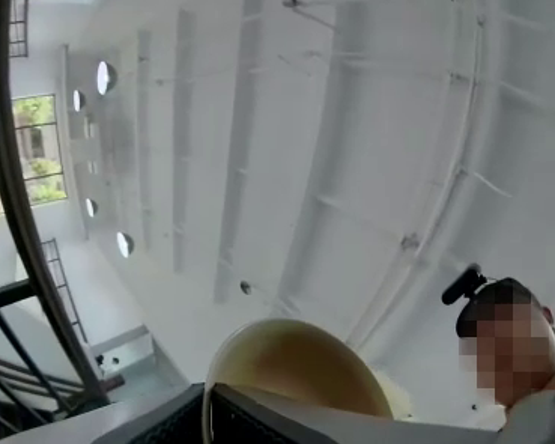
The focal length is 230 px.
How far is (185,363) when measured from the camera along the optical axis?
10.792 feet

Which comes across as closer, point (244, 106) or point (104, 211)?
point (244, 106)

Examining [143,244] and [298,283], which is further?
[143,244]

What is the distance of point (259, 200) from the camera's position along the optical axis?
3568mm

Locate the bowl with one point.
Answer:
[309, 363]

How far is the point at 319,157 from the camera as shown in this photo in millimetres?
2765

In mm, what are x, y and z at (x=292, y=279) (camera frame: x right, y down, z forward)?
(239, 820, 3313)

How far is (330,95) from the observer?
2.521 m

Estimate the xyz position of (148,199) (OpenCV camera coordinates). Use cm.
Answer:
(-312.2, -67.5, 505.4)

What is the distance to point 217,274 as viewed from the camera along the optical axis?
4.314 m

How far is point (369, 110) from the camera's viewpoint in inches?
95.29

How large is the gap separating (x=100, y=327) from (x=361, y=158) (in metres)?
5.218

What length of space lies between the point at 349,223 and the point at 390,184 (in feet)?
2.031

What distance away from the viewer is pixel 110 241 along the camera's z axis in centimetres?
527.9

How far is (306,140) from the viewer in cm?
294.4

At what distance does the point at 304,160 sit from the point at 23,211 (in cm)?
279.9

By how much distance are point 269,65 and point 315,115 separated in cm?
114.4

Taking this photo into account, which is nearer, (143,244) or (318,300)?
(318,300)
